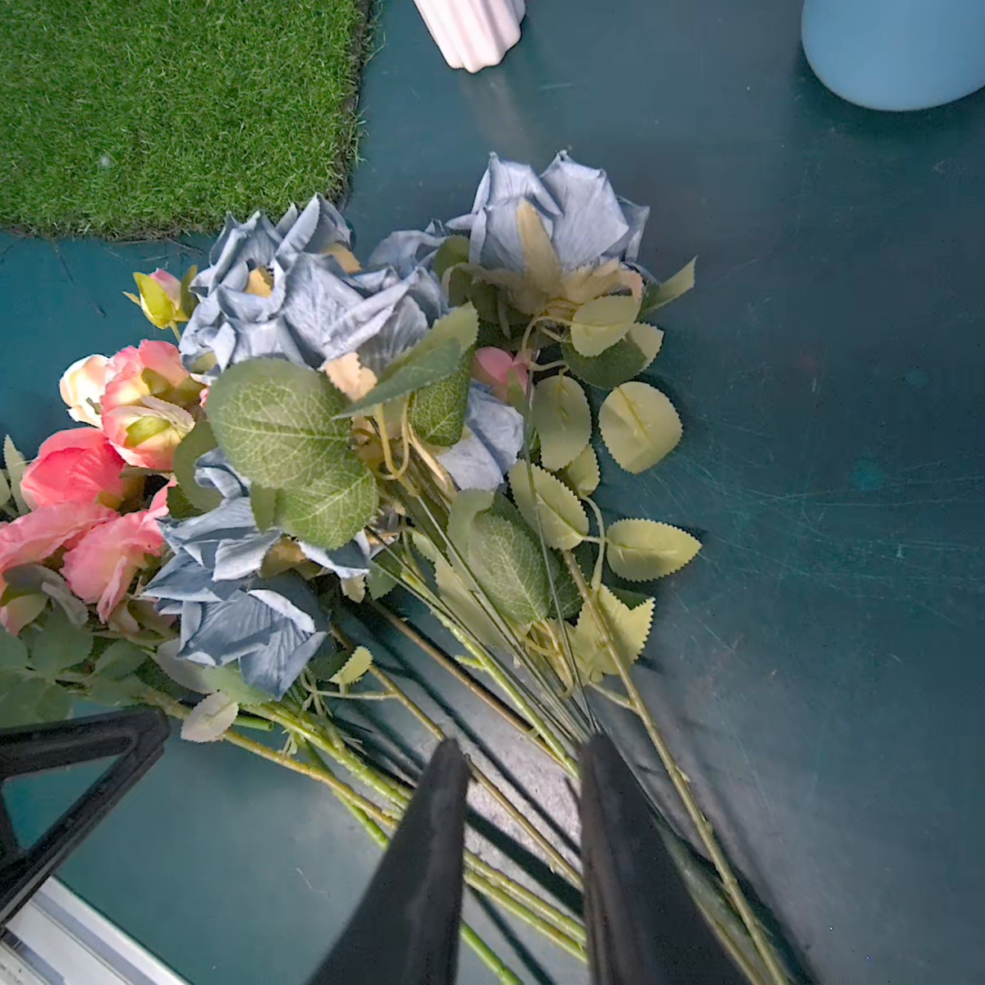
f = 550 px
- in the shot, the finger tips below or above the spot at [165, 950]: above
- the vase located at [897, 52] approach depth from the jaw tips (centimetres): 22.0
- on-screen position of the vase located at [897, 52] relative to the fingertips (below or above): above
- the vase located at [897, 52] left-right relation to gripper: right
